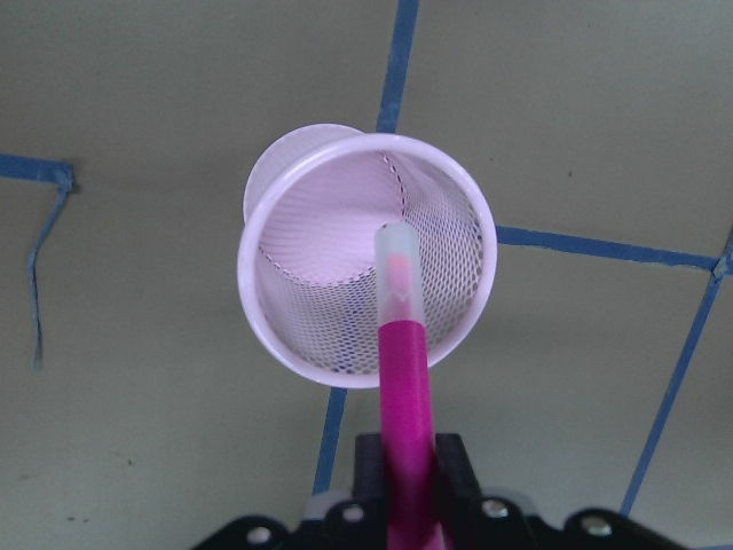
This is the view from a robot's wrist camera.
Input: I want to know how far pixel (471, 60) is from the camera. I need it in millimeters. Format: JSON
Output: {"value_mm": 263}
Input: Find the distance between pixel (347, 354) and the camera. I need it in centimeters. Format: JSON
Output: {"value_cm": 21.1}
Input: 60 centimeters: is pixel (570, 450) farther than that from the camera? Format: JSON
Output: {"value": false}
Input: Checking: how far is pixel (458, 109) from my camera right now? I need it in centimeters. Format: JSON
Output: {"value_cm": 27.0}
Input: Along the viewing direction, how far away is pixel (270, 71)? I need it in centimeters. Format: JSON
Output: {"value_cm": 24.3}
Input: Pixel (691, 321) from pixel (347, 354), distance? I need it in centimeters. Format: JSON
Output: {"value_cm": 26.6}
